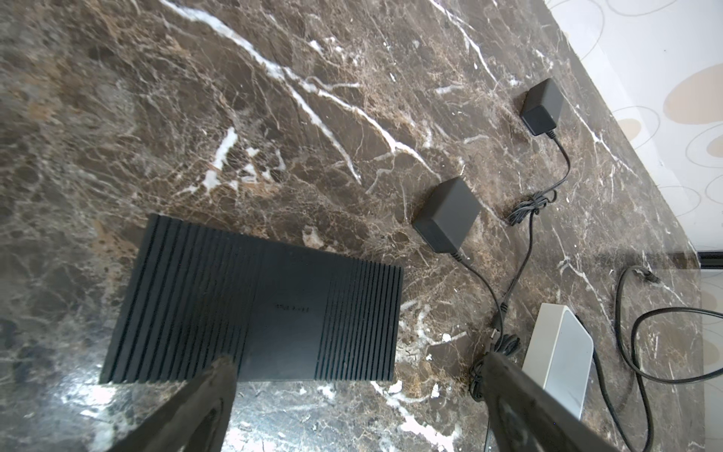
> After a quarter turn to the right, which edge would the white box at (x=559, y=360) be closer to, the bottom or top?
bottom
> Moving the white box at (x=559, y=360) away from the photo's centre by pushing: which side is the pusher on, right or left?
left
